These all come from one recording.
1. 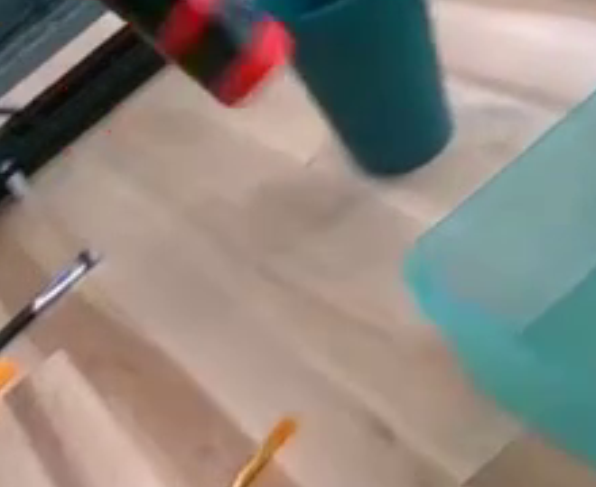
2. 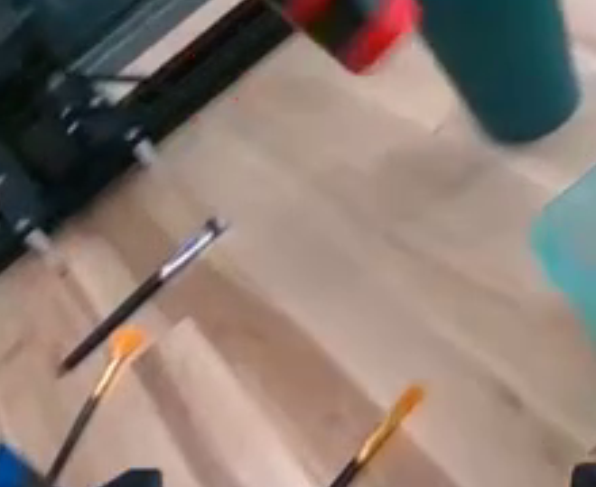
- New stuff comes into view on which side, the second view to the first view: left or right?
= right
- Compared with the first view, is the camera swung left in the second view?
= yes
